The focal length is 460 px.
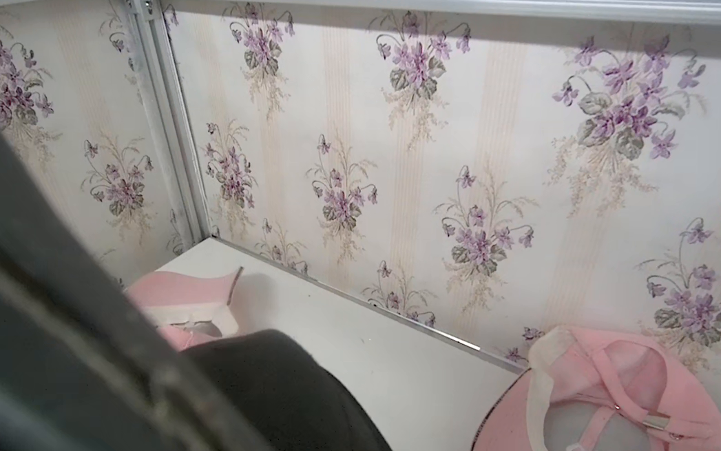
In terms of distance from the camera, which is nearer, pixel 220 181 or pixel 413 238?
pixel 413 238

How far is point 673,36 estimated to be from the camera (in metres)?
0.42

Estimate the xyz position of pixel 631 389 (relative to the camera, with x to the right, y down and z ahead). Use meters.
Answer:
(0.298, 0.169, 0.498)

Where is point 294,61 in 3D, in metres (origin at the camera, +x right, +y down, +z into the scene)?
(-0.088, -0.198, 0.646)

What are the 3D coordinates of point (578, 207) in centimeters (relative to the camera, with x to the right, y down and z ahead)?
(23.3, -1.5, 51.1)

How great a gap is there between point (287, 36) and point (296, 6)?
38mm

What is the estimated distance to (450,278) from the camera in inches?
24.75

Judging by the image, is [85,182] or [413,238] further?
[85,182]

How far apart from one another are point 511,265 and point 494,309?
0.07 metres

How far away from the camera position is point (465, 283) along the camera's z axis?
0.62m

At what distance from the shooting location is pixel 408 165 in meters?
0.61

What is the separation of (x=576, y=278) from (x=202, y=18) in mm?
601

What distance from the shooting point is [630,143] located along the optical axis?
465 mm

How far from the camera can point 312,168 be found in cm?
69.9

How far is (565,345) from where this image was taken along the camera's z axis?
20.58 inches

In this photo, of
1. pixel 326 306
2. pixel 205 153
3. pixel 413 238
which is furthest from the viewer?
pixel 205 153

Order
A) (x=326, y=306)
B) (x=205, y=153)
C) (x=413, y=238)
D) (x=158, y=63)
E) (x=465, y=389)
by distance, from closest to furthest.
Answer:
(x=465, y=389)
(x=413, y=238)
(x=326, y=306)
(x=158, y=63)
(x=205, y=153)

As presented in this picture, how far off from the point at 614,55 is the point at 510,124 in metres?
0.11

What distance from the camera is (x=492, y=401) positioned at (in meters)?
0.53

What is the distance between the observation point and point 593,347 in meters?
0.51

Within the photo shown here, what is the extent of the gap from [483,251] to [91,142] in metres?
0.60

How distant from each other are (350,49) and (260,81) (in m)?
0.16

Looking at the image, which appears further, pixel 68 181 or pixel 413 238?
pixel 68 181
